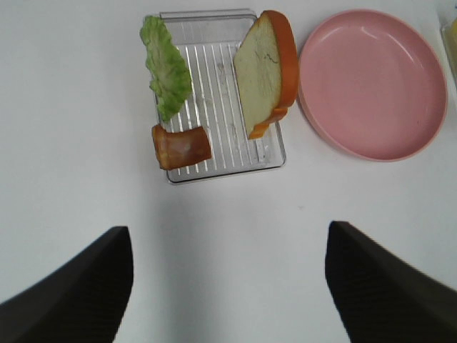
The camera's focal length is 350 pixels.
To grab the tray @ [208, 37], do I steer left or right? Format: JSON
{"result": "left"}
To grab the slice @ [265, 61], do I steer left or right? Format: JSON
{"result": "right"}
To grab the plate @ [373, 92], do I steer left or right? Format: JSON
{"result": "right"}
